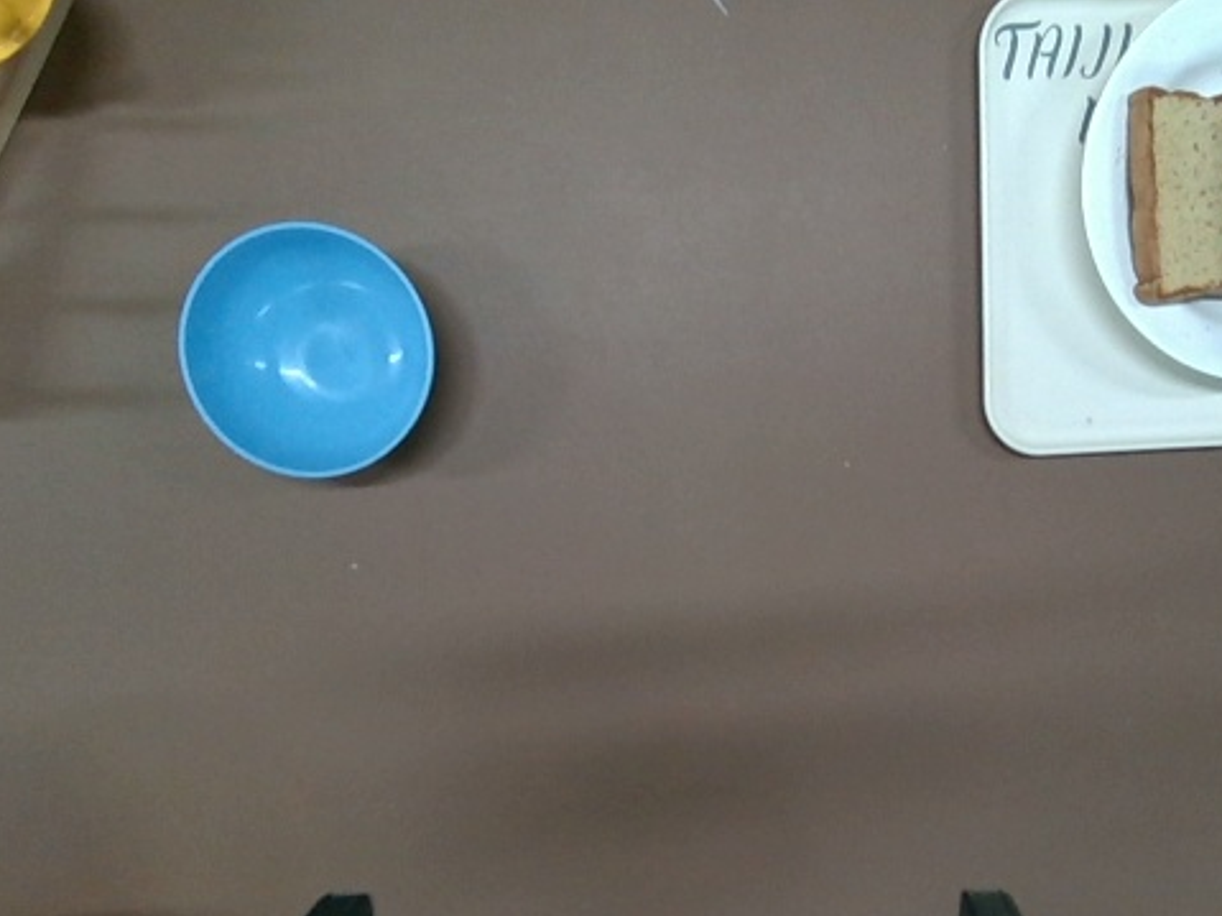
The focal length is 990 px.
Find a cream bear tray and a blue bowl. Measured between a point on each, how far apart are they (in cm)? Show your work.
Cream bear tray: pixel (1077, 381), depth ≈ 59.2 cm
Blue bowl: pixel (307, 348), depth ≈ 56.1 cm
Difference across the image ≈ 45.0 cm
Depth difference = 59.2 − 56.1 = 3.1 cm
Distance = √(difference across the image² + depth difference²) = √(45.0² + 3.1²) = 45.1 cm
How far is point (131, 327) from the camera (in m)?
0.57
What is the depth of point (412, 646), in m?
0.60
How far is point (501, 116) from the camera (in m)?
0.56
